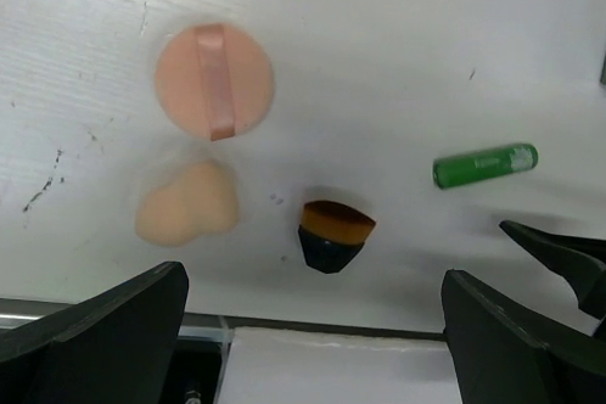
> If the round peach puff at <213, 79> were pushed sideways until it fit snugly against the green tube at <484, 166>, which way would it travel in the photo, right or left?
right
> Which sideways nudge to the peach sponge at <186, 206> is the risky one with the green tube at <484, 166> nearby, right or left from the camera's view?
right
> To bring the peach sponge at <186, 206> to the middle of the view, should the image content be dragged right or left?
right
